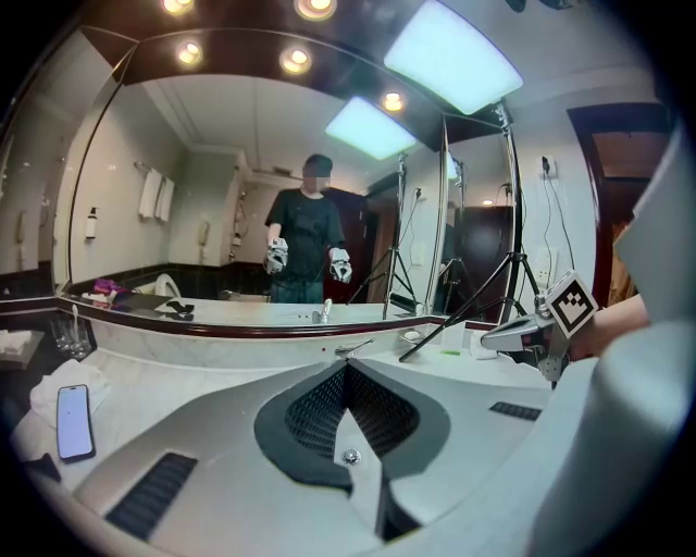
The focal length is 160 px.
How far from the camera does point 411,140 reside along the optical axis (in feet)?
2.31

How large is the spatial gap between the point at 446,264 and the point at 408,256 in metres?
0.28

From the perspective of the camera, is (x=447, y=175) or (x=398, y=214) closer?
(x=447, y=175)

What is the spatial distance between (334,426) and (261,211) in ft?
7.69

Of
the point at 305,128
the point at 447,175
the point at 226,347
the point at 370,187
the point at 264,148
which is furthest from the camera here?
the point at 370,187

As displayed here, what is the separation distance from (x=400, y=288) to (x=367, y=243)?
1243mm

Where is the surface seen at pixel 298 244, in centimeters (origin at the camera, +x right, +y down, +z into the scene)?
(-29.7, -20.7, 102.3)

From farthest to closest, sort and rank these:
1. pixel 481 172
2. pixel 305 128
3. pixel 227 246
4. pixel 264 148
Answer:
pixel 227 246
pixel 264 148
pixel 305 128
pixel 481 172

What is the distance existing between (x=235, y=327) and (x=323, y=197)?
995mm

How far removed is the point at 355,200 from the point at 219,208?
1.59 m

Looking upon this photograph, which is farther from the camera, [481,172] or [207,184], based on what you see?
[207,184]

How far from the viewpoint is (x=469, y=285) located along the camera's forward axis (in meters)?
0.80

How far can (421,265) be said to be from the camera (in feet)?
3.36

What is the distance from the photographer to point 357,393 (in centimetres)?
8.8

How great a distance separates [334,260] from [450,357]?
0.70m

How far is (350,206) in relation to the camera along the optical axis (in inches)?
80.48

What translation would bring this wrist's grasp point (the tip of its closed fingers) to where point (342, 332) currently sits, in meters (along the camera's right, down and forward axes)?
(-0.017, 0.111, 0.358)

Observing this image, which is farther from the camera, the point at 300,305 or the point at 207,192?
the point at 207,192

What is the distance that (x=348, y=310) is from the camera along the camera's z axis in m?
1.01

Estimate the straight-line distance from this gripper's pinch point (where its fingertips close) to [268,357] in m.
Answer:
0.39

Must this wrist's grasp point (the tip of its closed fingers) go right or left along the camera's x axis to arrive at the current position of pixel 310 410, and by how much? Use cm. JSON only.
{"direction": "left", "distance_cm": 2.5}

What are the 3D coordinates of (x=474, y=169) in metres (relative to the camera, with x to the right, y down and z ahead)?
(0.782, -0.648, 0.734)

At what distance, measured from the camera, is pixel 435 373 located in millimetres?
446

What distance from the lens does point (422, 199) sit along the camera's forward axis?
1.03 meters

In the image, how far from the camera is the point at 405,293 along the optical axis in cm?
110.1

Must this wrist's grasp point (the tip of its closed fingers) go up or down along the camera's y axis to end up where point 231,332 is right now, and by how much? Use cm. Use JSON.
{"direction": "down", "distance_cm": 8.3}

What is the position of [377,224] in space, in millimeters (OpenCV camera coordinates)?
(450, -709, 2166)
